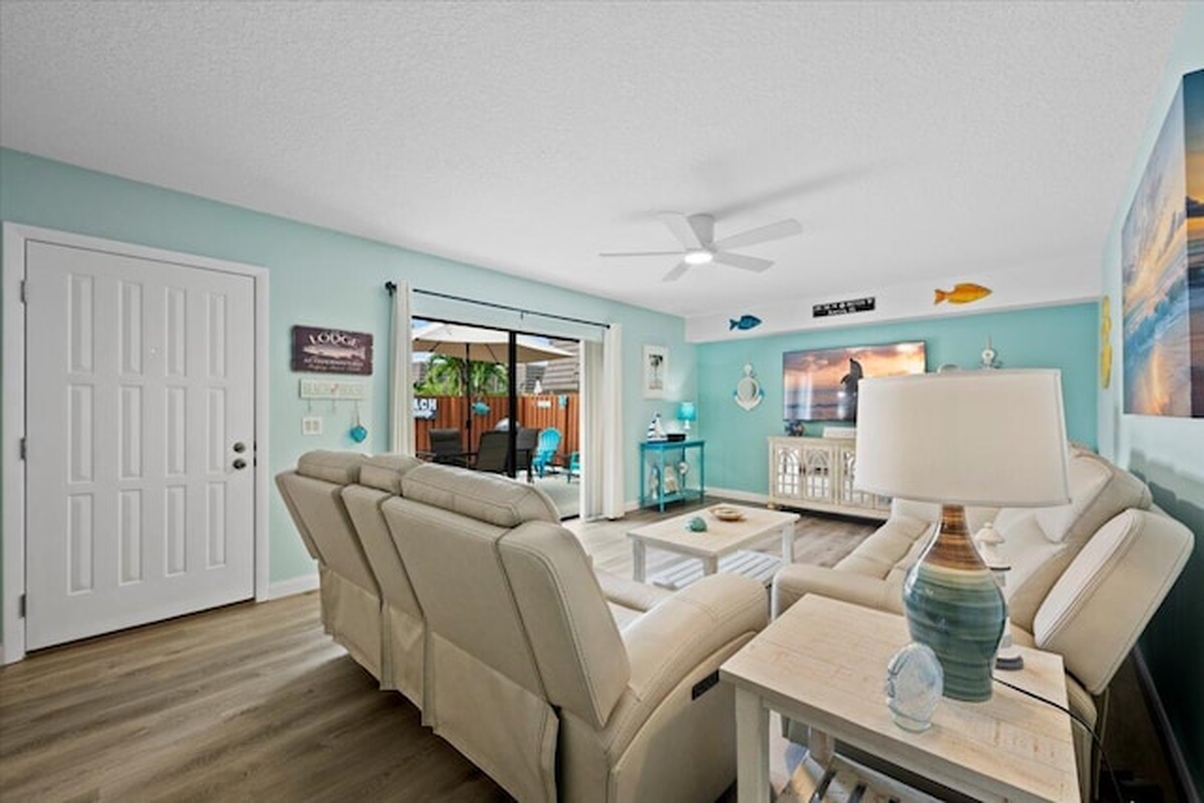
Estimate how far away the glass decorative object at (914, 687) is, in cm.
95.3
